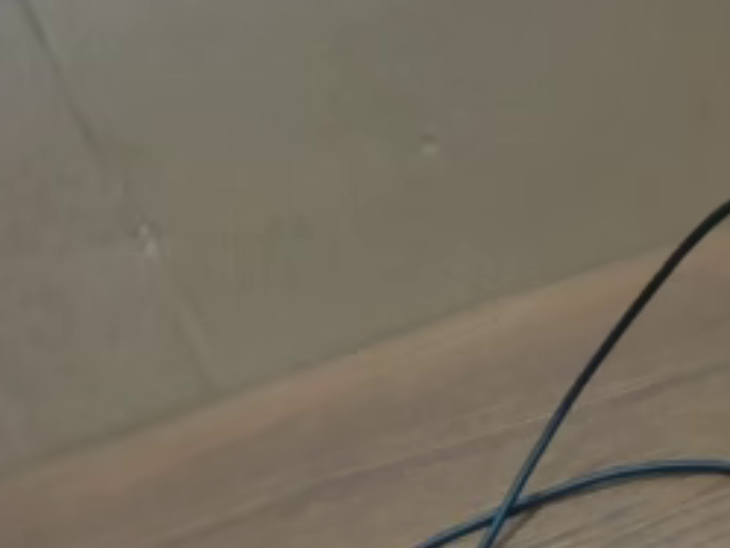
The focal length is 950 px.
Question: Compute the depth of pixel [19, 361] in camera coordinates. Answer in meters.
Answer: 0.669 m.

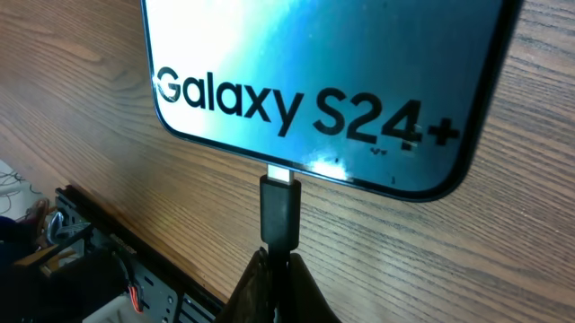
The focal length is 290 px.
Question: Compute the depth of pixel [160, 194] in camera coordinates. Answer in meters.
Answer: 0.338 m.

